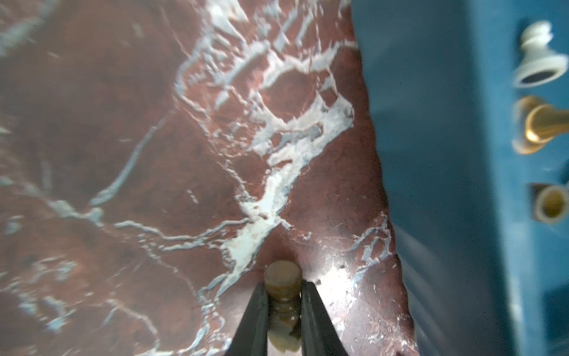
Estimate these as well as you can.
Query: Tell me how far into the scene pixel (x=255, y=228) sits, measured from the camera.
Result: Roughly 4.0 in.
Query: Pixel (x=382, y=263) to pixel (x=351, y=290), how far?
Result: Just about 0.9 in.
Query: Depth reading at pixel (x=89, y=196)?
Result: I'd estimate 3.7 in.
Query: Does pixel (x=351, y=290) fall at a range of less than 7 in from the camera? True or false?
Result: true
Query: How far is pixel (x=236, y=60) from where the picture was taken?
Result: The camera is 3.6 in from pixel (x=236, y=60).
Query: Work out how far pixel (x=252, y=255) is from the camera's viewpoint.
Result: I'd estimate 4.0 in.
Query: Pixel (x=90, y=196) — depth?
Result: Roughly 3.7 in from the viewpoint.
Query: In this photo, does pixel (x=382, y=263) lie less than 6 in from the point the shot was taken from? True or false?
Result: true
